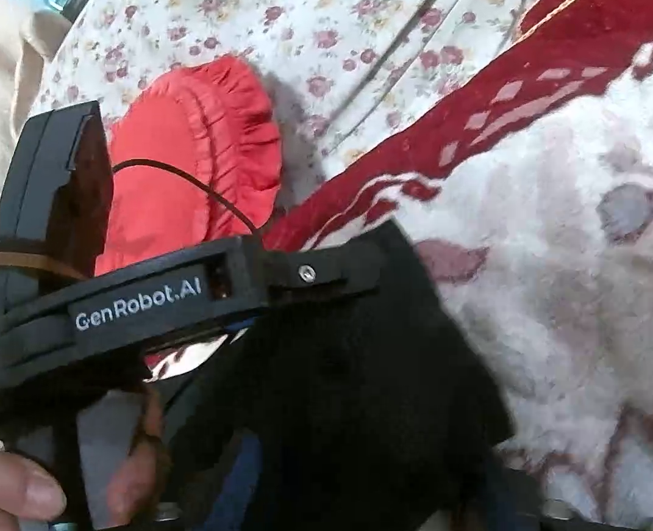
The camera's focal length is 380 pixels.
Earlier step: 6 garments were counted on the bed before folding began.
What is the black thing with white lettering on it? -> It is part of a hand-held gripper device.
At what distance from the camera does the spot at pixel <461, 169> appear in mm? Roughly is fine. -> The depth is 189 millimeters.
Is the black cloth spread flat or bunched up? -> The black cloth is bunched up and hanging from the gripper.
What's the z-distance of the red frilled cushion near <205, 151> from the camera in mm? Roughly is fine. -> It's roughly 370 millimeters from the lens.
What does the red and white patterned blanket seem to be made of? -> It seems to be made of soft, plush fabric.
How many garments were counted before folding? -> 6 garments were counted before folding began.
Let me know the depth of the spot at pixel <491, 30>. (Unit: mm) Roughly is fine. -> I'd say 321 millimeters.
